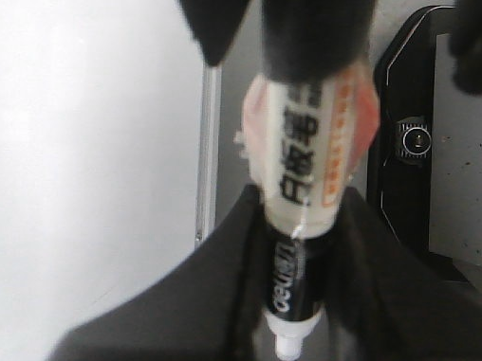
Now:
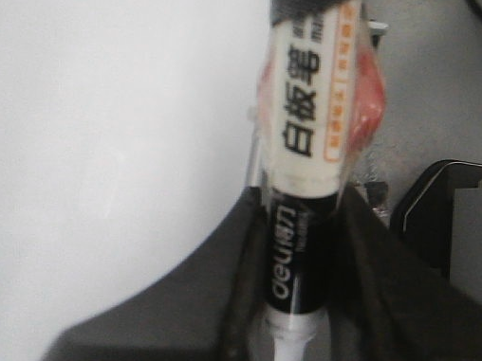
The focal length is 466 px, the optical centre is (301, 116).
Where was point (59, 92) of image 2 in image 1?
out of view
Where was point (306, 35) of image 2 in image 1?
moved
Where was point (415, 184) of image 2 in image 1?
[396, 35]
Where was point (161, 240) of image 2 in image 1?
[107, 127]
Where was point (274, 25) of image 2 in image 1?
moved
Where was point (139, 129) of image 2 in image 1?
[46, 4]
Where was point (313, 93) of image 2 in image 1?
moved
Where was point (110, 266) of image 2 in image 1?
[52, 162]
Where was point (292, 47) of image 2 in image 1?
moved
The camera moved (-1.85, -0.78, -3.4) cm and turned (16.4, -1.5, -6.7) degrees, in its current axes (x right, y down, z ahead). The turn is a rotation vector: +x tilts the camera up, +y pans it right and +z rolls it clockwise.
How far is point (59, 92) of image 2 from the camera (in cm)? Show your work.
Match in image 1: out of view, so can't triangulate
Depth by eye ≈ 22.9 cm
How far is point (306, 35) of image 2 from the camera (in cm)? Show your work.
Match in image 1: it moved, so can't triangulate
Depth by eye ≈ 8.6 cm
